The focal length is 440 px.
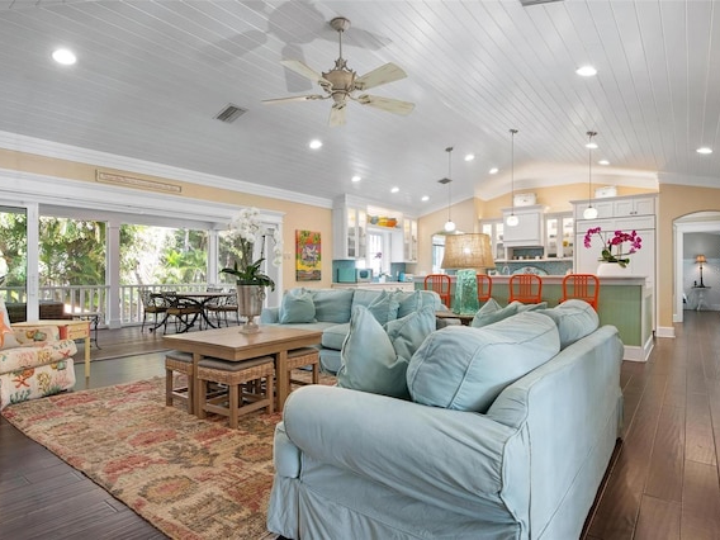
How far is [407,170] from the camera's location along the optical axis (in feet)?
27.9

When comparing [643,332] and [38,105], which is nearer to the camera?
[38,105]

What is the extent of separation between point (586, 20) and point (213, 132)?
4493 millimetres

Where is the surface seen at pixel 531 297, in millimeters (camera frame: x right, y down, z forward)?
(2291, 364, 5947)

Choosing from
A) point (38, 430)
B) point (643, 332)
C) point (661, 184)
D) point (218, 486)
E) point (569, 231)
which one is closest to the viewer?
point (218, 486)

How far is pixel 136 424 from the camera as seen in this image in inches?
118

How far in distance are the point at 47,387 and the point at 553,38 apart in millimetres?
5043

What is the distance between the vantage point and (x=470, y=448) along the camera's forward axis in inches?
46.5

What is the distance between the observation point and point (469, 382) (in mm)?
1378

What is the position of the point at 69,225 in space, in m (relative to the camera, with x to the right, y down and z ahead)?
(-5.90, -0.91, 8.83)

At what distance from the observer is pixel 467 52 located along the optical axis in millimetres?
4154

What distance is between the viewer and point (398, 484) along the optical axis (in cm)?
135

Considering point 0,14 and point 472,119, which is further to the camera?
point 472,119

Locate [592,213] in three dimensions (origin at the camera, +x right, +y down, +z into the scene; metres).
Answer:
(3.64, -0.88, 6.99)

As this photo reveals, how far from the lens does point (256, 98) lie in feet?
17.2

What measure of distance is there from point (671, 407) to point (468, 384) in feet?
10.2

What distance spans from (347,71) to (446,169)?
5591 millimetres

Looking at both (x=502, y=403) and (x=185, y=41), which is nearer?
(x=502, y=403)

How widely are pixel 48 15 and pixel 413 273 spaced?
29.3 feet

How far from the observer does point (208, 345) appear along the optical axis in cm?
309

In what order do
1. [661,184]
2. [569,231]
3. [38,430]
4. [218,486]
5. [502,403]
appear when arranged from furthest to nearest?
[569,231], [661,184], [38,430], [218,486], [502,403]

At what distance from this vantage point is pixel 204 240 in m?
10.6

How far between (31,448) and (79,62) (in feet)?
11.3
